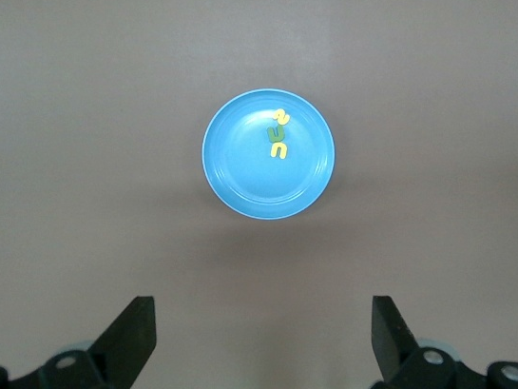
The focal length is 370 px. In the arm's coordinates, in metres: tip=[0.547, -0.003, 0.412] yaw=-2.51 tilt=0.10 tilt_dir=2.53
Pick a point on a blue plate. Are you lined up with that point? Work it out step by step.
Blue plate: at (269, 155)
Going straight down, the gripper lands at: (272, 156)
Offset right in the image ~ -0.005 m
Offset up in the image ~ 0.001 m
Image right, in the arm's axes = (cos(yaw), sin(yaw)) = (cos(-2.51), sin(-2.51)) = (-0.807, -0.590)
Image up, in the arm's axes = (-sin(yaw), cos(yaw)) = (0.590, -0.807)
Move = offset right * image right + offset up * image up = -0.005 * (-0.807, -0.590) + 0.001 * (0.590, -0.807) = (0.005, 0.002) m
Goal = tip + move = (0.547, -0.003) + (0.005, 0.002) = (0.552, -0.001) m
Length of the move = sqrt(0.005**2 + 0.002**2) = 0.005 m
Lined up (within 0.02 m)? 0.005 < 0.02, so yes
